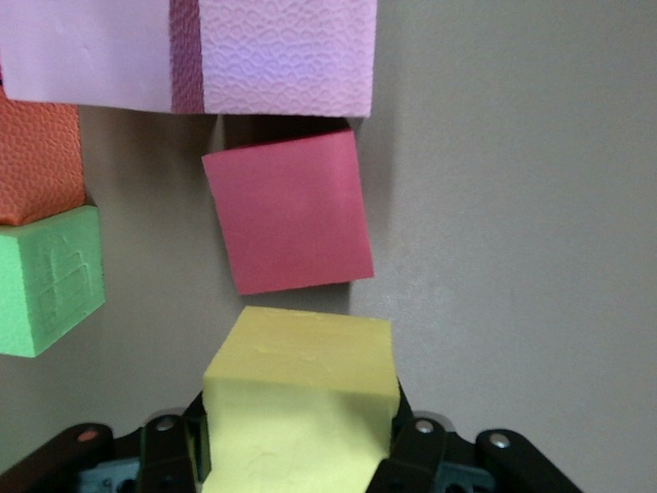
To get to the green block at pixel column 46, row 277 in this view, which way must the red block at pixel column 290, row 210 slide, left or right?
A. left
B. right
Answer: A
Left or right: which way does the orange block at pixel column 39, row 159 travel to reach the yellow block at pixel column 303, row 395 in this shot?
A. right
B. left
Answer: A
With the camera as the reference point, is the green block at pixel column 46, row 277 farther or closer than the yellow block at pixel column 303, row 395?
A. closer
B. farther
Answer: B
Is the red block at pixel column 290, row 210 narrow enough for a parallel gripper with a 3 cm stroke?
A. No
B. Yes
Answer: A
